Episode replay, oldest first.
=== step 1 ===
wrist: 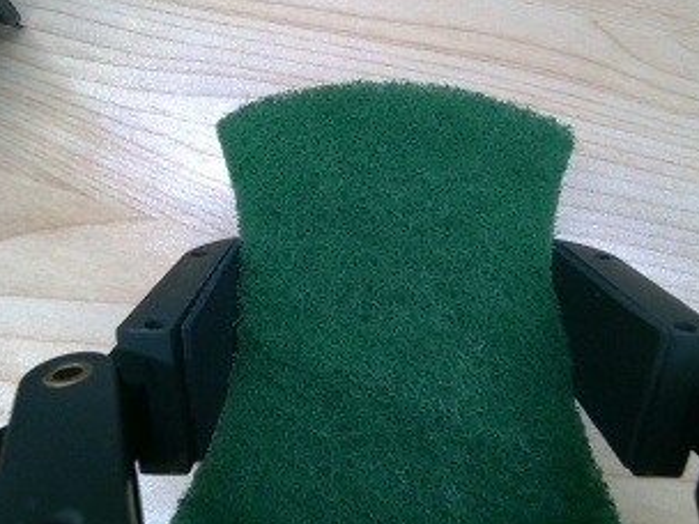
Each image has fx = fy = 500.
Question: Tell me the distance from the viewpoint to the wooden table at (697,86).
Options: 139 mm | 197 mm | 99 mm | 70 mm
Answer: 139 mm

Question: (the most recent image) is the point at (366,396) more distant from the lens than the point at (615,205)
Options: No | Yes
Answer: No

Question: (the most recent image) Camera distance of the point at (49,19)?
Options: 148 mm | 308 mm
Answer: 148 mm

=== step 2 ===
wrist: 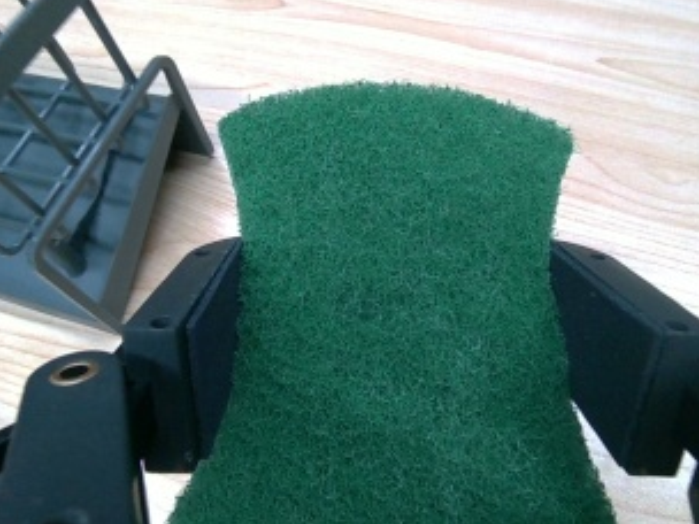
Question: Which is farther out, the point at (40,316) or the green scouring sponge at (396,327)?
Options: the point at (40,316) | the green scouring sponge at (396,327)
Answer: the point at (40,316)

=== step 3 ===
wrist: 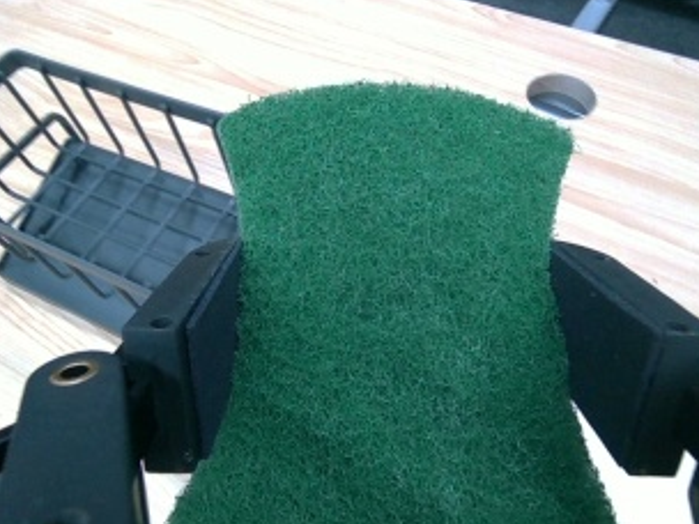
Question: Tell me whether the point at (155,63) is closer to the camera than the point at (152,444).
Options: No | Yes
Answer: No

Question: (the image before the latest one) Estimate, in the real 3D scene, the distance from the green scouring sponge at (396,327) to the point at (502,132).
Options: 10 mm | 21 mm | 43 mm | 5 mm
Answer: 43 mm

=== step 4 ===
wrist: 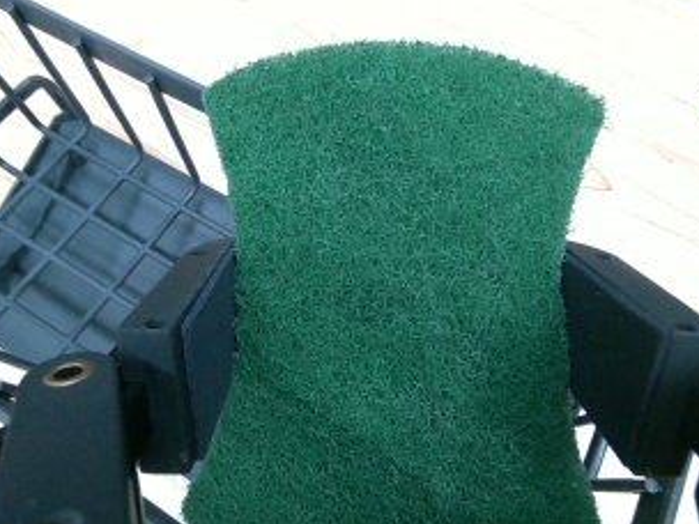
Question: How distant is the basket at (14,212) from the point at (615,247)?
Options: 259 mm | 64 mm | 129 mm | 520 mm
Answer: 259 mm

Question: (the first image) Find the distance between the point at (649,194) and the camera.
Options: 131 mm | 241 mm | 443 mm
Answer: 131 mm

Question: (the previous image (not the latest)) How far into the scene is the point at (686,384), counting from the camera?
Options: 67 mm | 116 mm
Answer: 67 mm

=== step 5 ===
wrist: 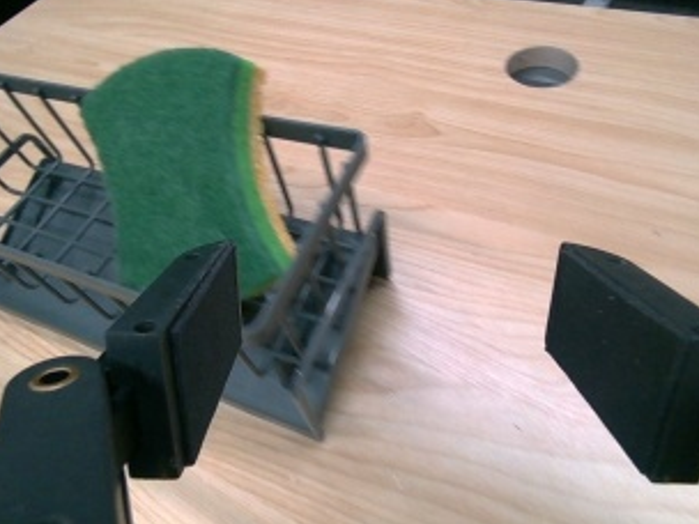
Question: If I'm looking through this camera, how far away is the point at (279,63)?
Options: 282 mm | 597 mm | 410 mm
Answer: 410 mm

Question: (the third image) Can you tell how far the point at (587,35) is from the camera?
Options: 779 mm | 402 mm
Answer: 402 mm

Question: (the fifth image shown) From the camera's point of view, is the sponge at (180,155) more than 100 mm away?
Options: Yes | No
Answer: Yes

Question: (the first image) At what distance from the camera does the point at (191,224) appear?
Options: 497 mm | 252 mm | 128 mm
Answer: 128 mm

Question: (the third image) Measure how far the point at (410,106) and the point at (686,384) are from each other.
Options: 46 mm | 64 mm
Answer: 64 mm

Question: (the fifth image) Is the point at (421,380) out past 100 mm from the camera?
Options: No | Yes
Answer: Yes

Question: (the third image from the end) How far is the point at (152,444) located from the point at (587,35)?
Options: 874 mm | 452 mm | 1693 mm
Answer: 452 mm

